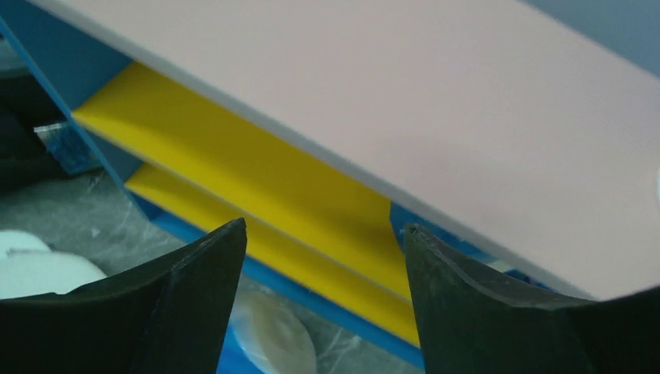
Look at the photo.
- Which is the closer of the two, the spot at (453, 206) or the spot at (421, 269)? Tell me briefly.
- The spot at (421, 269), by the look of it.
- how far apart the spot at (421, 269) and the spot at (545, 202)
Tell me briefly.
- Estimated: 9.5 cm.
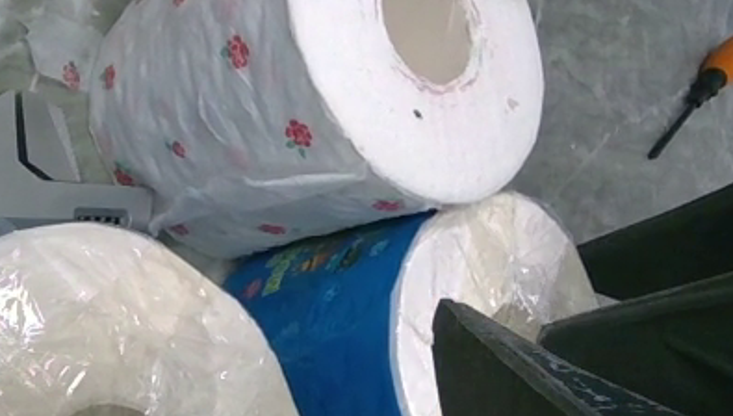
- how far apart the spot at (524, 151) and the spot at (318, 101)
Tell me briefly.
- Estimated: 8.3 cm.
